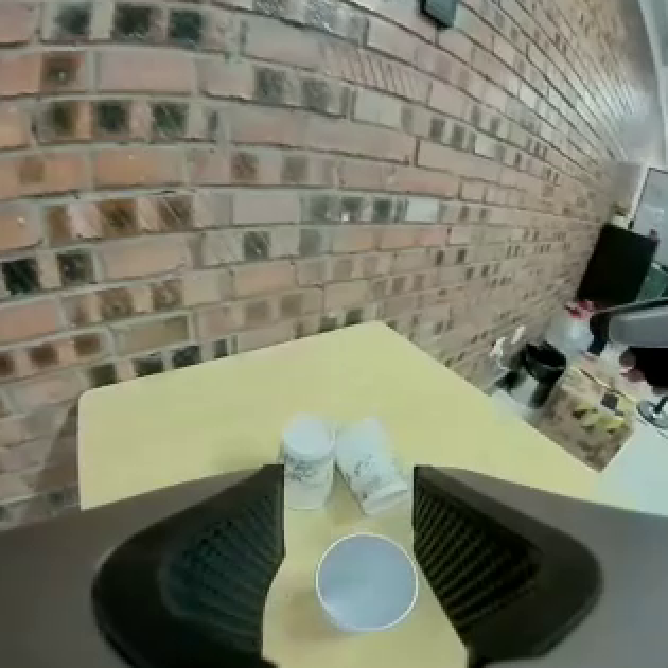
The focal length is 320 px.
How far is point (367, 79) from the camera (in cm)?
46.3
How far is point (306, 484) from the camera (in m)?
0.31
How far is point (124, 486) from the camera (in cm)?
29.9
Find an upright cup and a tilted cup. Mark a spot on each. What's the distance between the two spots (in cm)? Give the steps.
Upright cup: at (310, 461), depth: about 29.5 cm
Tilted cup: at (365, 469), depth: about 31.8 cm
Difference in the image plane: about 5.9 cm
Depth difference = 31.8 - 29.5 = 2.3 cm
Total distance = sqrt(difference in the image plane^2 + depth difference^2) = sqrt(5.9^2 + 2.3^2) = 6.3 cm
